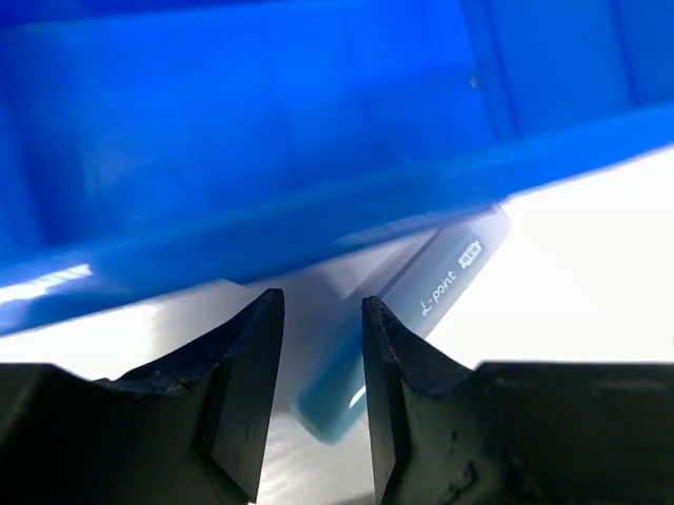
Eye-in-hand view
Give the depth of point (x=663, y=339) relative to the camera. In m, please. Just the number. 0.217
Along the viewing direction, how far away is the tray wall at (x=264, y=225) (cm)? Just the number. 7.8
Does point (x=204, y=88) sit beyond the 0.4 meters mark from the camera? No
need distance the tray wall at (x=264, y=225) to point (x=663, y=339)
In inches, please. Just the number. 9.4
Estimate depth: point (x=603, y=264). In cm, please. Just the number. 20.6
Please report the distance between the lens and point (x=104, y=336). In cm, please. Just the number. 14.0
